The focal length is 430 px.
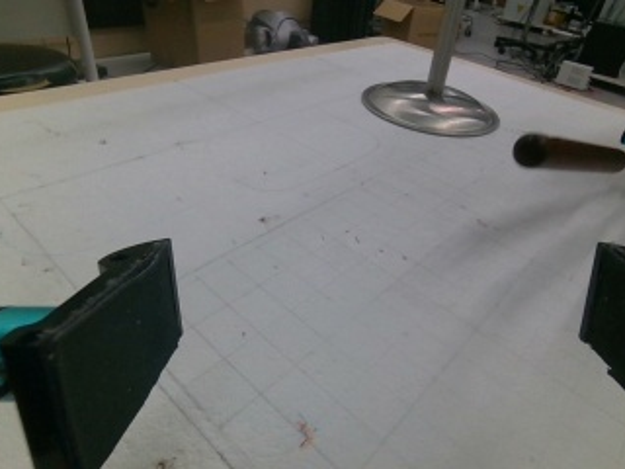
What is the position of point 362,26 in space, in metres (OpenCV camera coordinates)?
(0.329, -1.358, 2.743)

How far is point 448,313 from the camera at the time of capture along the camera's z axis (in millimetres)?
216

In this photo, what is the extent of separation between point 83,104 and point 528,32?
151.60 inches

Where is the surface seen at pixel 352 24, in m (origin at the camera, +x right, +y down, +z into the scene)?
(0.266, -1.370, 2.747)

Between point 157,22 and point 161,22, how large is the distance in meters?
0.036

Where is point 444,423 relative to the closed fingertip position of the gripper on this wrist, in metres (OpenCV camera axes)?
(0.036, 0.068, 0.053)

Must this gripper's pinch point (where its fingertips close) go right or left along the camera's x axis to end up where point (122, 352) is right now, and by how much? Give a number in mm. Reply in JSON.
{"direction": "left", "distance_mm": 49}

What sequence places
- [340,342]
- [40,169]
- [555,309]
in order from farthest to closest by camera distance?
1. [40,169]
2. [555,309]
3. [340,342]

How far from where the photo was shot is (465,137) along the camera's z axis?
1.378 feet

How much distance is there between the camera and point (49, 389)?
5.7 cm

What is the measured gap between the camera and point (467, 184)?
0.337 m

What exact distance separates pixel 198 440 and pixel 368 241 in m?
0.149

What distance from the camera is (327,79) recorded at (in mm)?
535

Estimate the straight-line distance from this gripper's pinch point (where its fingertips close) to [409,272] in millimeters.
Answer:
135

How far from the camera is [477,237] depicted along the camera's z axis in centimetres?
27.7

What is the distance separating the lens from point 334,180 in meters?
0.323

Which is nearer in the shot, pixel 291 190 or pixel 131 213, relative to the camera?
pixel 131 213

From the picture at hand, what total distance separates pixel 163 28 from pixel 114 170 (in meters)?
2.283

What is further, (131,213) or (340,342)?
(131,213)

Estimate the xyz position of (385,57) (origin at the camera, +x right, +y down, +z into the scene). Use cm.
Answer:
(11.7, -28.1, 66.6)

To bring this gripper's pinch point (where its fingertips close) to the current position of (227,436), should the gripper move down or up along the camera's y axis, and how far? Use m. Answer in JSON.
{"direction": "down", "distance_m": 0.066}

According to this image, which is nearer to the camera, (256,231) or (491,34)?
(256,231)

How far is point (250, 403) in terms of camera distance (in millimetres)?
168

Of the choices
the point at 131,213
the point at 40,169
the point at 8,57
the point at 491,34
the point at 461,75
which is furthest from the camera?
the point at 491,34

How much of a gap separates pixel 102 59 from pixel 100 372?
2.733 metres

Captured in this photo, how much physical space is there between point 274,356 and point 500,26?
4.179m

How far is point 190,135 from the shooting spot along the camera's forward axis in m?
0.363
